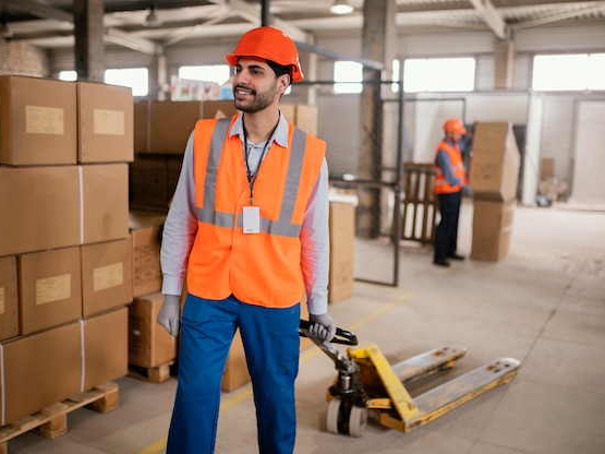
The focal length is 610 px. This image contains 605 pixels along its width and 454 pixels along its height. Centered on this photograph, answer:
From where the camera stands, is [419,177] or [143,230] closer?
[143,230]

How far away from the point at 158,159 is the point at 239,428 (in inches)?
97.4

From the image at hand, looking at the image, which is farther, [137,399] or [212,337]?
[137,399]

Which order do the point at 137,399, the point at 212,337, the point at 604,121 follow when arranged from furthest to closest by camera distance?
the point at 604,121 → the point at 137,399 → the point at 212,337

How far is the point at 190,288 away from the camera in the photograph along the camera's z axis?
8.47 feet

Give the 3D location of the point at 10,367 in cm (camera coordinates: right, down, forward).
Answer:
(-153, 73, 322)

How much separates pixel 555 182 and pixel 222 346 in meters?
15.8

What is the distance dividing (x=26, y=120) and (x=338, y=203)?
363cm

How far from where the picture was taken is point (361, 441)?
11.7ft

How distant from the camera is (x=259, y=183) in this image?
2512mm

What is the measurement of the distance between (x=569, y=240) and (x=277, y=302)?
9.56 m

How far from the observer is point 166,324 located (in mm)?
2615

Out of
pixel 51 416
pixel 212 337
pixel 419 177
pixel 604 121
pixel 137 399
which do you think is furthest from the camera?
pixel 604 121

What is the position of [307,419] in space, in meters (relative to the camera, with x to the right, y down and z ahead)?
(0.03, 1.20, 3.82)

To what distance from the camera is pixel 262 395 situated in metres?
2.62

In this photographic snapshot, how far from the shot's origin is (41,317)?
3401mm

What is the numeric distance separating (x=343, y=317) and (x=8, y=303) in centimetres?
348

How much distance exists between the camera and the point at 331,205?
614cm

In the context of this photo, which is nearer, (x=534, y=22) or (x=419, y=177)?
(x=419, y=177)

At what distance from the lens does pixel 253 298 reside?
8.23 feet

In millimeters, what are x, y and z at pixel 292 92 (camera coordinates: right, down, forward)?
(-332, -4561, 20770)

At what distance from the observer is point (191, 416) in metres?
2.50

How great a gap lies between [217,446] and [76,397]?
2.99ft
